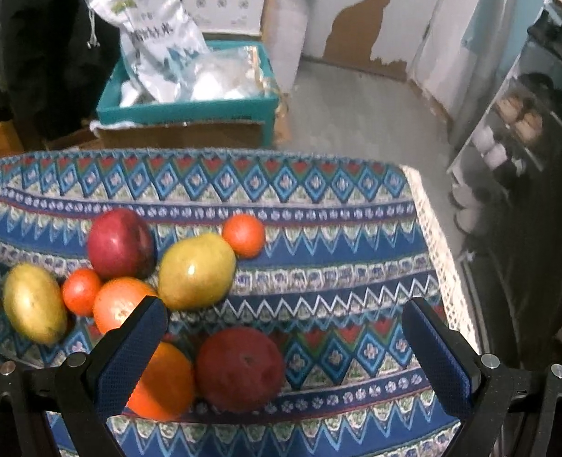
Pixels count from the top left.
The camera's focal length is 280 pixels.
How far from pixel 395,141 is pixel 270,380?
A: 1168 millimeters
B: 2232 millimeters

A: 1168 millimeters

nearer the camera? pixel 443,361 or pixel 272,107
A: pixel 443,361
B: pixel 272,107

A: pixel 443,361

Which one's further back, pixel 81,349 or pixel 98,44?
A: pixel 81,349
B: pixel 98,44

B: pixel 98,44

Ranking pixel 453,253 and pixel 395,141 by distance from the camera, which comes out farther?
A: pixel 453,253
B: pixel 395,141

B: pixel 395,141

What is the distance between the camera and pixel 270,380?
A: 188 millimeters
B: 374 millimeters

A: 188 millimeters

